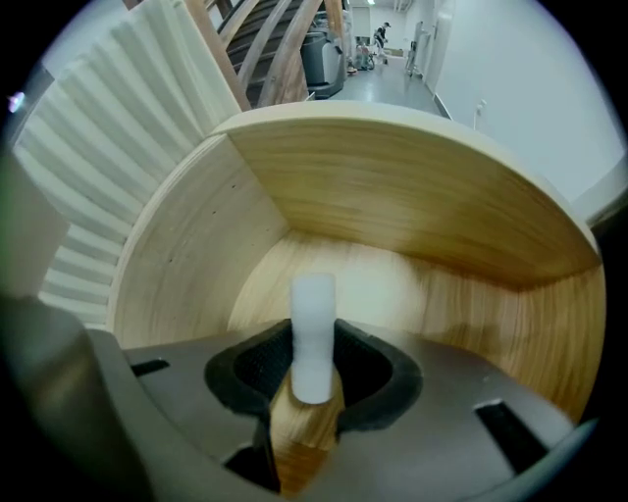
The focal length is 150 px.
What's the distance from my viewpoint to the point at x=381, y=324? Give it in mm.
100 millimetres

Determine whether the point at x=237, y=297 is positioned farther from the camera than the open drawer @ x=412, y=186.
Yes

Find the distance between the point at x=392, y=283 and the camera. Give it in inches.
4.3 inches

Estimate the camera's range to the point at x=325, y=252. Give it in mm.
127 millimetres

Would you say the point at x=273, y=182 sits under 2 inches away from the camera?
No

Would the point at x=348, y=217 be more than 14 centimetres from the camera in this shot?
No

